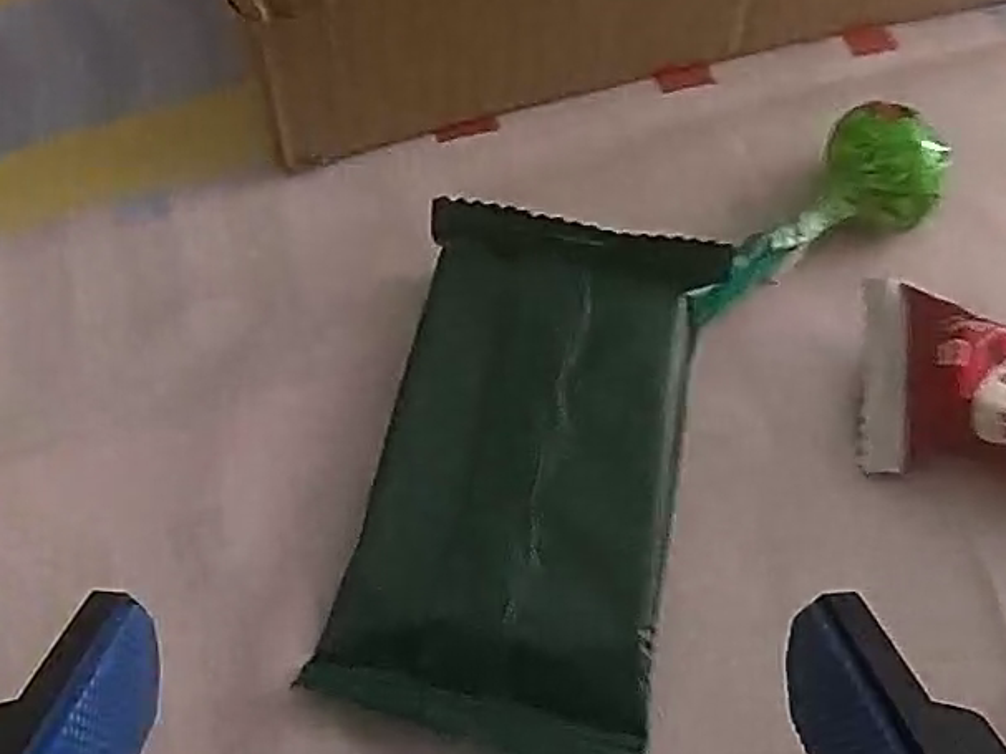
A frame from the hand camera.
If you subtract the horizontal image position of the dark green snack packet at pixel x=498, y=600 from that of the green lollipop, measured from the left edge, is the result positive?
Yes.
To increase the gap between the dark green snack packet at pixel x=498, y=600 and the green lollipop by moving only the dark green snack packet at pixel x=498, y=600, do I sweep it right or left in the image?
Left.
